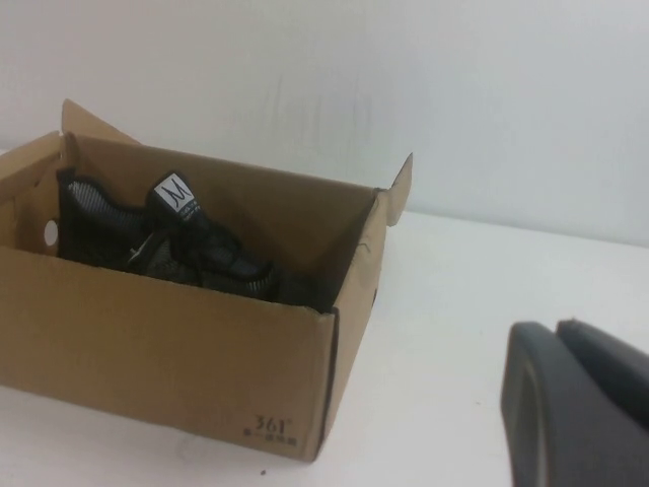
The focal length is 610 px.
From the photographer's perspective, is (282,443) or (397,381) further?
(397,381)

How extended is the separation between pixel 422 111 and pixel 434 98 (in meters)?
0.02

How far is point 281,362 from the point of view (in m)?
0.37

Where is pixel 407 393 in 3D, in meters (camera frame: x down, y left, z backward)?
(0.112, -0.072, -0.481)

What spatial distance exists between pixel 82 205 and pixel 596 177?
0.59 m

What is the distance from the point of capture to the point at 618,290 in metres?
0.66

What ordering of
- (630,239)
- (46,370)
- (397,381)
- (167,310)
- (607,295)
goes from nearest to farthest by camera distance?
(167,310)
(46,370)
(397,381)
(607,295)
(630,239)

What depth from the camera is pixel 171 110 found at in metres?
0.81

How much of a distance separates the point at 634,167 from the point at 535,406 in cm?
73.7

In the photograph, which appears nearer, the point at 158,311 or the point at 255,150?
the point at 158,311

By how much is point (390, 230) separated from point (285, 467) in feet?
1.28

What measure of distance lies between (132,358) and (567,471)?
1.216 feet

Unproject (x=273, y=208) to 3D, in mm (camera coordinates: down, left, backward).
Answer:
(-39, 40, -567)

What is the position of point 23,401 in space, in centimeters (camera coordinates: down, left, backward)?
(10.7, 20.7, -43.6)

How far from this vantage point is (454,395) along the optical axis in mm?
484

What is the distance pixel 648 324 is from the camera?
1.993 ft

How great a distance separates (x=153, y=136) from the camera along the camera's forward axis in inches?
32.99

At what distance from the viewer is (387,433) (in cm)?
44.0

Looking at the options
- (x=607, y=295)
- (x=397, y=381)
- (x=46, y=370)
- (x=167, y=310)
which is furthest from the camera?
(x=607, y=295)

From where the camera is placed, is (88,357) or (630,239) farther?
(630,239)

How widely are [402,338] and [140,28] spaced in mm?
508

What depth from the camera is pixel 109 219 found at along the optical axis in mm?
527

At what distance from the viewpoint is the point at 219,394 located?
0.40 metres
